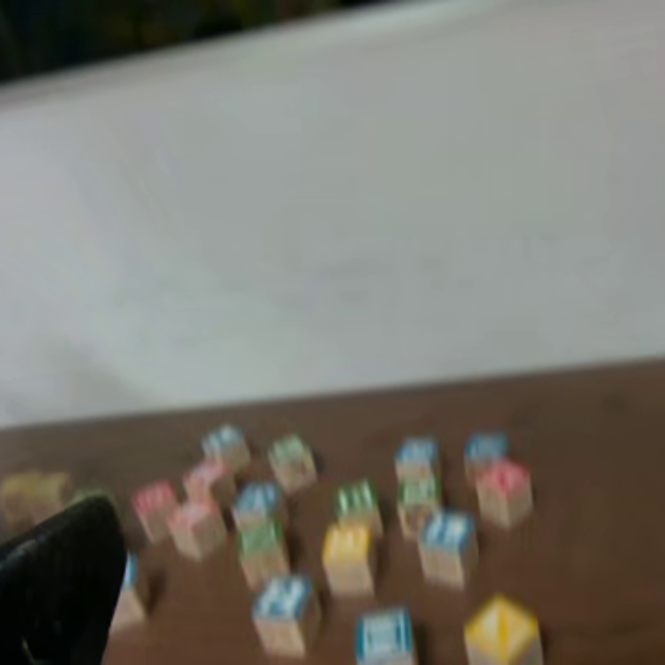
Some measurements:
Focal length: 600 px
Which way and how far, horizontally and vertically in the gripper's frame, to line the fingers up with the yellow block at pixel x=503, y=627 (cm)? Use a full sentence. To line the gripper up with the yellow block at pixel x=503, y=627 in its own frame, it should move 4.7 cm to the right and 20.6 cm down.
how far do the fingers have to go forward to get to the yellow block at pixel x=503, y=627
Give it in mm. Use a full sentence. The gripper's remaining advance to be level with the yellow block at pixel x=503, y=627 is 153 mm.
